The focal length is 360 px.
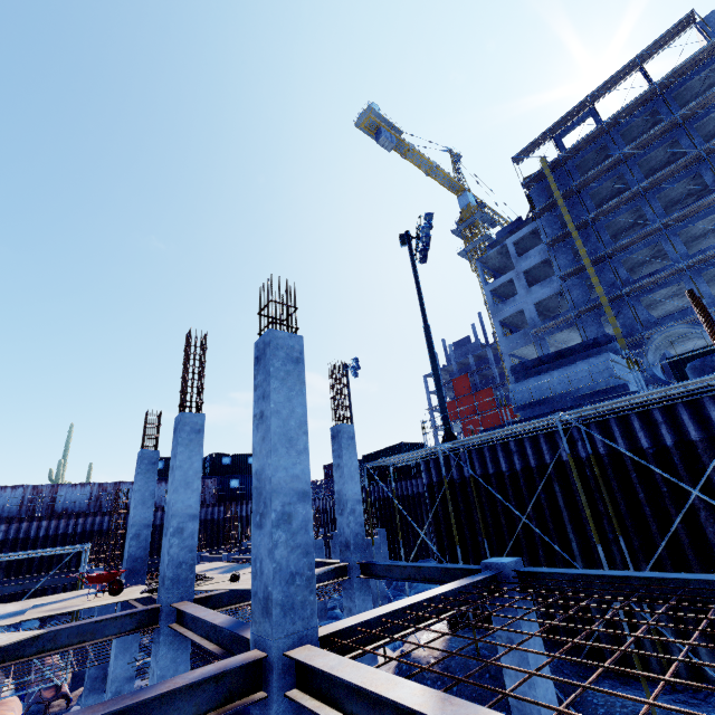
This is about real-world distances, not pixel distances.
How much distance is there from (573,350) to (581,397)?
220 centimetres

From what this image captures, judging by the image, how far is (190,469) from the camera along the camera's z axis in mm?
8711

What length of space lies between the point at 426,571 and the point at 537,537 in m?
4.26

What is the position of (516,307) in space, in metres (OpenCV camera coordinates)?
(17.05, -5.32, 38.28)

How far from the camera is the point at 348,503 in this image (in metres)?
11.1

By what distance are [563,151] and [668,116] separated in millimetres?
7845

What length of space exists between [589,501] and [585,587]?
4.60 metres

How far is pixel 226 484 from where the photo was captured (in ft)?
115

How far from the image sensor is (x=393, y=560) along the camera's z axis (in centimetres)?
2519

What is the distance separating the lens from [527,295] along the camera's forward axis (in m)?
37.5

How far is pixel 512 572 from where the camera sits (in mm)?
7066

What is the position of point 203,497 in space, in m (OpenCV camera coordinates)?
(-14.29, 13.04, 33.25)

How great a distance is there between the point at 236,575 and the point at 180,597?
169 cm

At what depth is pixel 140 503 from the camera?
11945 mm

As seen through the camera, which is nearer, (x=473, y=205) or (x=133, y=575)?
(x=133, y=575)

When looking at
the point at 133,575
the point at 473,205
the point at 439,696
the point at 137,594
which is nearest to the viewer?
the point at 439,696

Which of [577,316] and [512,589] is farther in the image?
[577,316]

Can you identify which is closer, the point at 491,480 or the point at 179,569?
the point at 179,569

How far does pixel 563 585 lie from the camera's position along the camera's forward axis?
19.4ft

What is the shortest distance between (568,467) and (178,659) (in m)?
10.7

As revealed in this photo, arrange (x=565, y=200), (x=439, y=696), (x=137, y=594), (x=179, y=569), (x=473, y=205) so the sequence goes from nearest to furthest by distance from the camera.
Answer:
(x=439, y=696) < (x=179, y=569) < (x=137, y=594) < (x=565, y=200) < (x=473, y=205)

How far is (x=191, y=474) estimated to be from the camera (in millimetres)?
8688

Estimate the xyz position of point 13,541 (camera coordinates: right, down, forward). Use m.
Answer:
(-22.33, 11.94, 23.23)
